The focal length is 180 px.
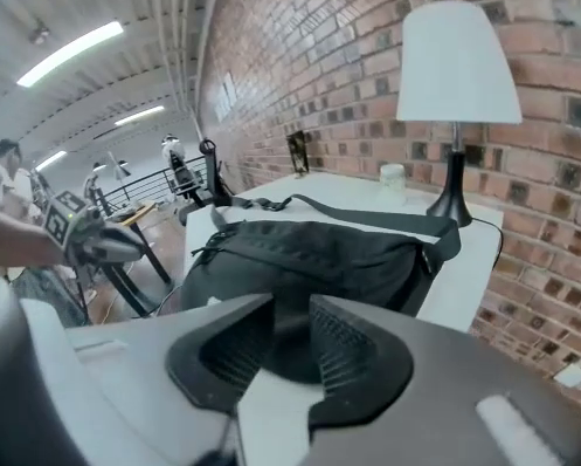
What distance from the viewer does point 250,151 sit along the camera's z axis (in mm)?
1484

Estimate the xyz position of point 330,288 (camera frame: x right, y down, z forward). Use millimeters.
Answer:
(46, 66, 203)

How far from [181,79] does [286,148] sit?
3333mm

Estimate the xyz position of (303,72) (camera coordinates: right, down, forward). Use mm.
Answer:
(51, -635, 534)

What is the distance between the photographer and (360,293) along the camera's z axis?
188 millimetres

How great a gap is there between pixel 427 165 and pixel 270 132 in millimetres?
931

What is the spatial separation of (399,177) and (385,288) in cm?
28.3

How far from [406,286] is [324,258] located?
0.109 metres

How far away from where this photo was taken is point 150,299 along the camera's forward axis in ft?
4.888

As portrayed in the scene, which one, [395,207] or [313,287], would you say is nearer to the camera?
[313,287]

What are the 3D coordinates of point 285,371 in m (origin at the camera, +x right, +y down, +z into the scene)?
(-0.005, 0.138, 0.156)

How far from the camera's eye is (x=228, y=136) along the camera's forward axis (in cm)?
198.9

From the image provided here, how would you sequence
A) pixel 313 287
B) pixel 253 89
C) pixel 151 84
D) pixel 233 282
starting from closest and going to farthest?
pixel 313 287
pixel 233 282
pixel 253 89
pixel 151 84

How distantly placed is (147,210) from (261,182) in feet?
3.207

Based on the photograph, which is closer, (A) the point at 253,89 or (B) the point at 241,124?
(A) the point at 253,89

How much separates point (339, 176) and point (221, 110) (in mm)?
2025

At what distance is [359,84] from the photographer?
0.393 meters

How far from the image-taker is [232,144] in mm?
1993

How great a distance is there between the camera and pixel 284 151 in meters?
0.966

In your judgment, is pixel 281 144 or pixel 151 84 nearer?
pixel 281 144

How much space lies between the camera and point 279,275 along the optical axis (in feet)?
0.741

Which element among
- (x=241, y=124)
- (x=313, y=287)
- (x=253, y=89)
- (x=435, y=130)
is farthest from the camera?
(x=241, y=124)

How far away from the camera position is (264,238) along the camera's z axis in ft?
0.963
